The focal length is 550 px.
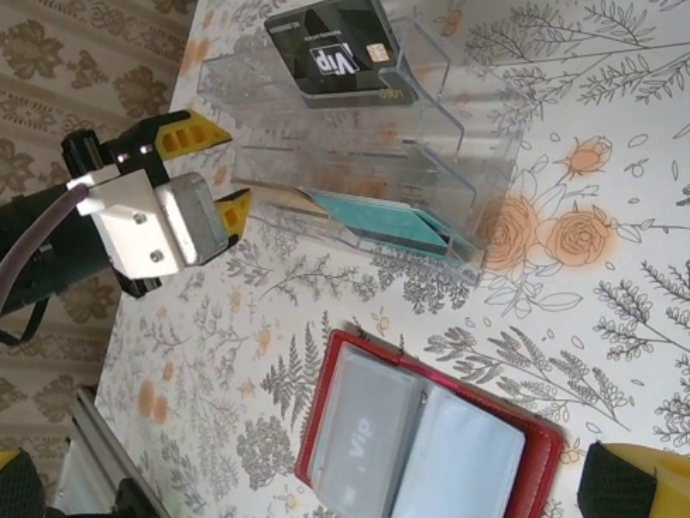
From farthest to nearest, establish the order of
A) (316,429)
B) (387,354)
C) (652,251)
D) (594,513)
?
(316,429), (387,354), (652,251), (594,513)

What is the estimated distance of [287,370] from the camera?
40.3 cm

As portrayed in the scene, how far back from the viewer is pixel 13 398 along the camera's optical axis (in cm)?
67.4

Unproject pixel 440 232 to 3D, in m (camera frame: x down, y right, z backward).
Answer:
(-0.013, 0.048, -0.281)

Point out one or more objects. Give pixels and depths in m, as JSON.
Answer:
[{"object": "black card", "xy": [337, 45], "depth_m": 0.266}, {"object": "light-blue panel", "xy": [460, 490], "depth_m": 0.271}, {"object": "grey card", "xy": [366, 448], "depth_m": 0.318}, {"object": "teal card", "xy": [380, 218], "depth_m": 0.304}]

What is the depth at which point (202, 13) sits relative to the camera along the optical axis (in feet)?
2.12

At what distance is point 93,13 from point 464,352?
621mm

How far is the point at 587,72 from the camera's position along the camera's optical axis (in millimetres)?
276

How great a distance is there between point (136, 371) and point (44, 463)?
25.9cm

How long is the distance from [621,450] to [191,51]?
66.9 centimetres

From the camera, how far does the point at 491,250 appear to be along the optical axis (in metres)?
0.30

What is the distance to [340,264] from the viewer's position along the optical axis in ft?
1.25

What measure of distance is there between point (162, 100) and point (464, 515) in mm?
645

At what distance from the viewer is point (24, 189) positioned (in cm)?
63.8

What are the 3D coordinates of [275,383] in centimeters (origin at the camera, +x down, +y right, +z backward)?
(9.3, -5.2, -41.0)

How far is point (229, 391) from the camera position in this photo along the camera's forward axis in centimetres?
45.4

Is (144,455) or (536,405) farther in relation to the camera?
(144,455)

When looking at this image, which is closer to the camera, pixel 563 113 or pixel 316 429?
pixel 563 113
